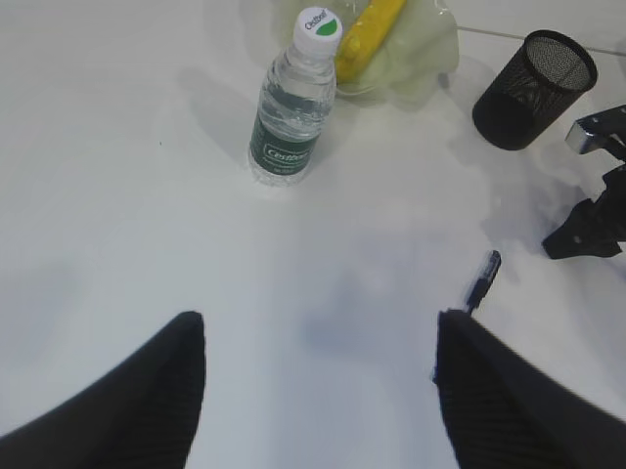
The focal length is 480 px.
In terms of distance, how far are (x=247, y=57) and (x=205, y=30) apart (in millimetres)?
54

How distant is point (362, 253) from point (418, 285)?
0.196ft

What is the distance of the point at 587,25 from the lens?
2.294 ft

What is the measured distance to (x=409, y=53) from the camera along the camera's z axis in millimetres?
569

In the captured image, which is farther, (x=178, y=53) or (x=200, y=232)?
(x=178, y=53)

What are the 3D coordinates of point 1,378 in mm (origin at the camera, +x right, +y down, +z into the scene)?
(-219, 113, 341)

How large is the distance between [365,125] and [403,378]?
0.261m

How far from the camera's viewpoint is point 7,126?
0.423m

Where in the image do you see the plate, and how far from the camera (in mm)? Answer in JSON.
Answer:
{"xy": [420, 59], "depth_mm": 553}

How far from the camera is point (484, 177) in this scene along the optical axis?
1.727ft

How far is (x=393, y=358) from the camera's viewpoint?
1.357 ft

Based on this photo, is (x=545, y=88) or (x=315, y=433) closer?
(x=315, y=433)

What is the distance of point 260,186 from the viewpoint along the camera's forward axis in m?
0.455

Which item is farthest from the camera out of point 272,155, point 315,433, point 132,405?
point 272,155

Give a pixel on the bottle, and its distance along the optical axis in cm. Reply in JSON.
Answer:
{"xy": [291, 102], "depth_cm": 36.3}

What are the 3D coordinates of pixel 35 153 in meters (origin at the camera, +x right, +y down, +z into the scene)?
(-0.239, -0.056, 0.418)

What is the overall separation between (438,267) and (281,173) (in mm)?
176

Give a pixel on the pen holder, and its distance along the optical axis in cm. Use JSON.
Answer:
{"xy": [534, 87], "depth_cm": 48.0}

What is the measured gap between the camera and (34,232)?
1.278 feet

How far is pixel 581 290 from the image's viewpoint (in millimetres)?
490
